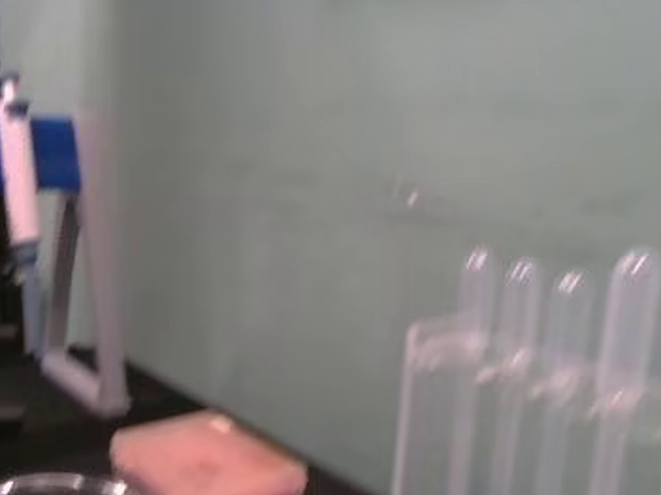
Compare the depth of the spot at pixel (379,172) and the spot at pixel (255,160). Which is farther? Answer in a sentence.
I think the spot at pixel (255,160).
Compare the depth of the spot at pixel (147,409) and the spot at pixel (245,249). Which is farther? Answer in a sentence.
I think the spot at pixel (245,249).
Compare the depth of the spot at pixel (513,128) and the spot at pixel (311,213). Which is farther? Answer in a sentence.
I think the spot at pixel (311,213).
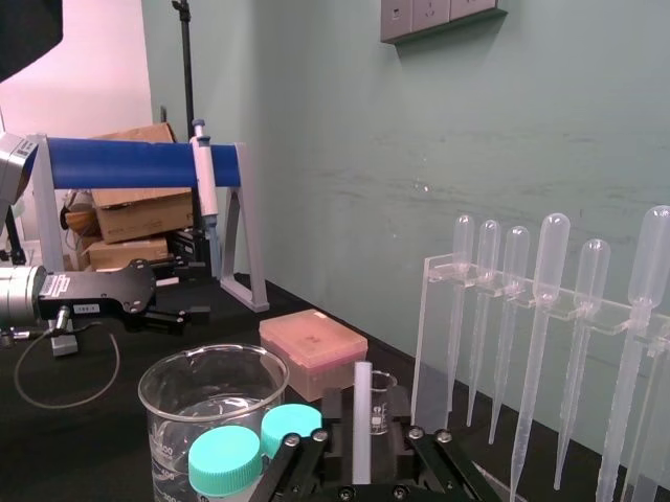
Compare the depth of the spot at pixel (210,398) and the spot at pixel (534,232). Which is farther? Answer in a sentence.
I think the spot at pixel (534,232).
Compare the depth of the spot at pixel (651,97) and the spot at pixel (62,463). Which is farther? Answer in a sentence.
I think the spot at pixel (651,97).
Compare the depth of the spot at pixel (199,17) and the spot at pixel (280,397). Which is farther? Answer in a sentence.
I think the spot at pixel (199,17).
